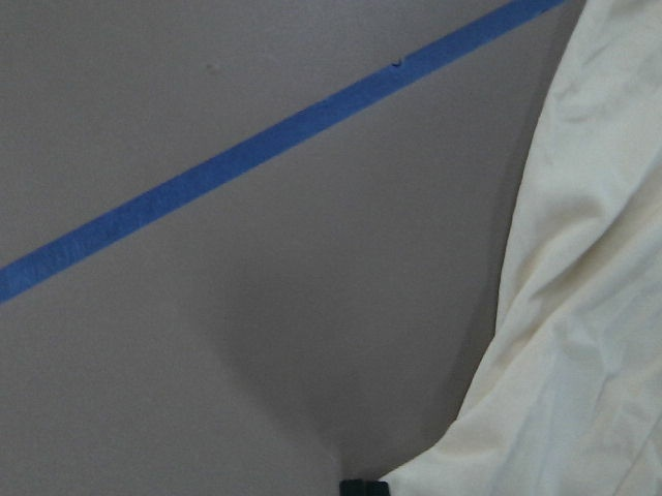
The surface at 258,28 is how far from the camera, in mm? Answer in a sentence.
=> Along the camera's viewing axis, the surface at 258,28 is 170 mm out.
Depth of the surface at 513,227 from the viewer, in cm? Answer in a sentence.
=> The camera sees the surface at 513,227 at a depth of 16.9 cm.
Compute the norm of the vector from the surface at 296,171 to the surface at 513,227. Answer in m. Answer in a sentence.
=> The direct distance between the surface at 296,171 and the surface at 513,227 works out to 0.079 m.
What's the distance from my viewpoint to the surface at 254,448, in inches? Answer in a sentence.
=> Measured from the camera, the surface at 254,448 is 6.0 in away.
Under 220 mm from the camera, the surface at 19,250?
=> Yes
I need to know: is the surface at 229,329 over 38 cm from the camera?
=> No
